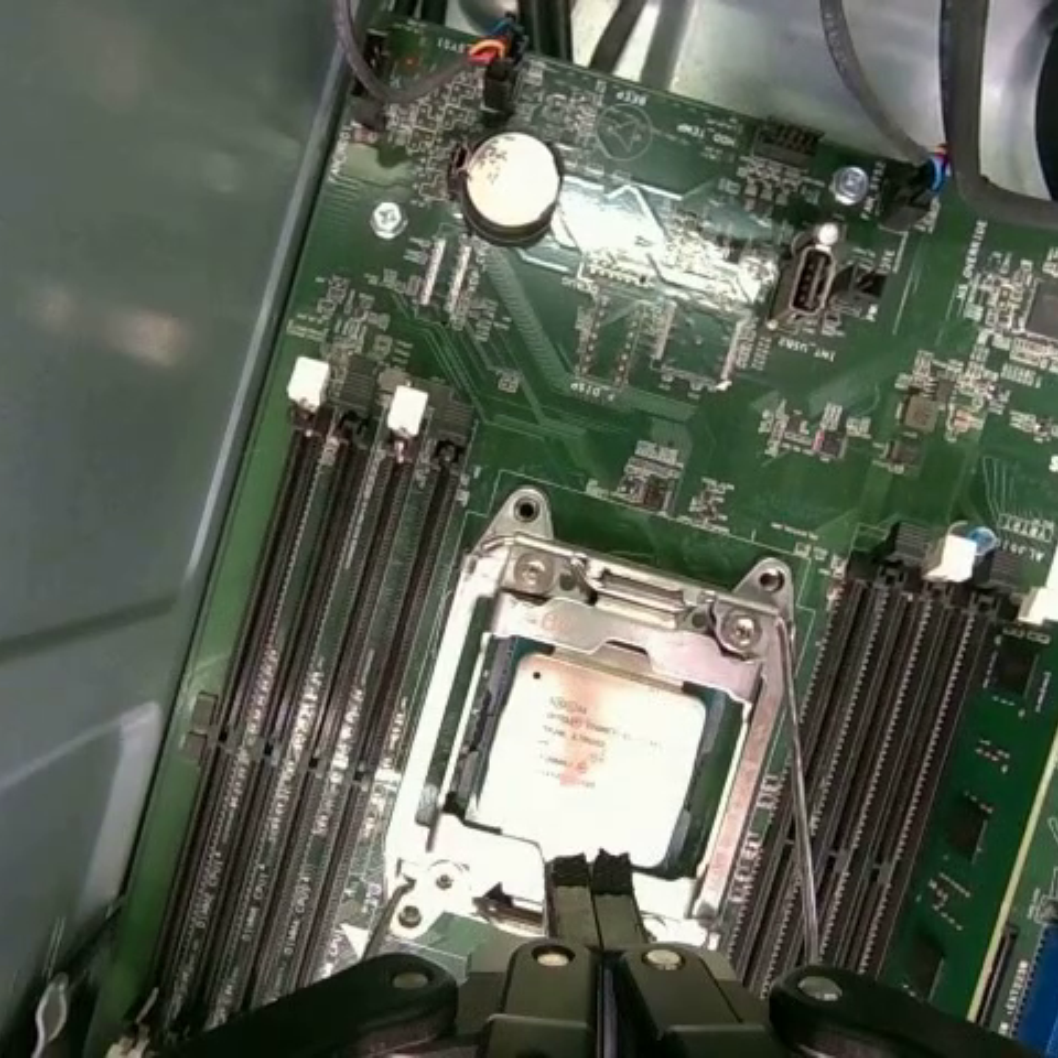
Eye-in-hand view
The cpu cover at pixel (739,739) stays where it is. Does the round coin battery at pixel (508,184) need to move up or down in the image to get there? Down.
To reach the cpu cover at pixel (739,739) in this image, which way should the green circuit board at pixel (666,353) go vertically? Down.
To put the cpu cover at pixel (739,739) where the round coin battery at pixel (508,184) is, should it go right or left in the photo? Left.
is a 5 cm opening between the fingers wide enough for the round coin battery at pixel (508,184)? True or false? True.
